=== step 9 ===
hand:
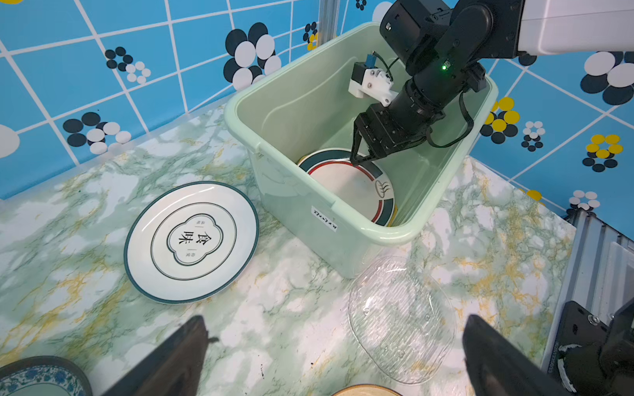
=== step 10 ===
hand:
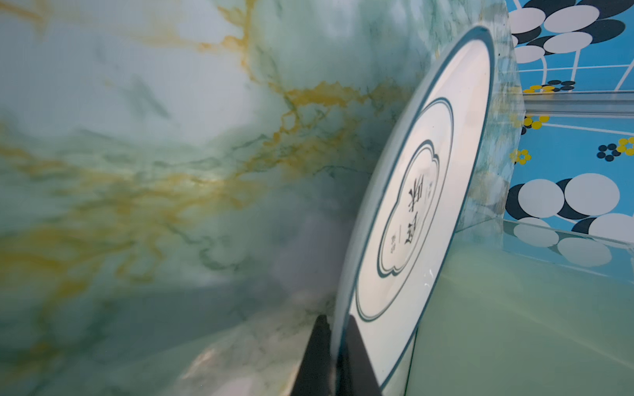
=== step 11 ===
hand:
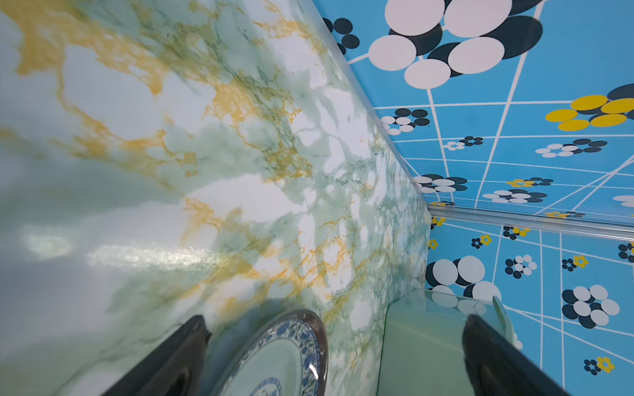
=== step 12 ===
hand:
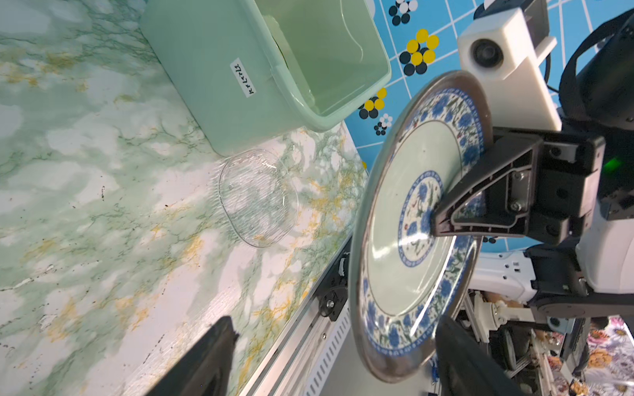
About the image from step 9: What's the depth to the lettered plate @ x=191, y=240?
roughly 16.5 inches

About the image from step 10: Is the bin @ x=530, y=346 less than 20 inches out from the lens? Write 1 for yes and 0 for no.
1

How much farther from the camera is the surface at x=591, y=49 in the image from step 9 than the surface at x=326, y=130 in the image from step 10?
3.2 inches

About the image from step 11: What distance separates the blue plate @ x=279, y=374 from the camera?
roughly 8.8 inches

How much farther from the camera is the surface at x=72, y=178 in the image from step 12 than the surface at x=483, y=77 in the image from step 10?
5.3 inches

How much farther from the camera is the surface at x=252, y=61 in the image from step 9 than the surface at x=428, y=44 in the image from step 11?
13.8 inches

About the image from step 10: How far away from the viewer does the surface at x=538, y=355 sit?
roughly 6.8 inches

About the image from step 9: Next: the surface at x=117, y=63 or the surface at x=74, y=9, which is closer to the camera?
the surface at x=74, y=9

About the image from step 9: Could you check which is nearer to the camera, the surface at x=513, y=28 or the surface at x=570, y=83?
the surface at x=513, y=28

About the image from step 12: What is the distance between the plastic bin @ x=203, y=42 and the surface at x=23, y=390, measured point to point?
roughly 13.0 inches

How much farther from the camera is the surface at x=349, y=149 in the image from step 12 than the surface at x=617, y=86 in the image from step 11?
17.4 inches

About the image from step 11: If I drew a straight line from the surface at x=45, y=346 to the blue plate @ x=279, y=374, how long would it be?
roughly 6.3 inches

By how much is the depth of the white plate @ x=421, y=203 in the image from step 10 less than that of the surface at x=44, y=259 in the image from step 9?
9.2 inches

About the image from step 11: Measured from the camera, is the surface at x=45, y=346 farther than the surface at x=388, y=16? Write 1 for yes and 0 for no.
0

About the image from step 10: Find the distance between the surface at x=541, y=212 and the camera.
roughly 20.7 inches

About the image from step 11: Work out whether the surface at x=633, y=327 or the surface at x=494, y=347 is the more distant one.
the surface at x=633, y=327

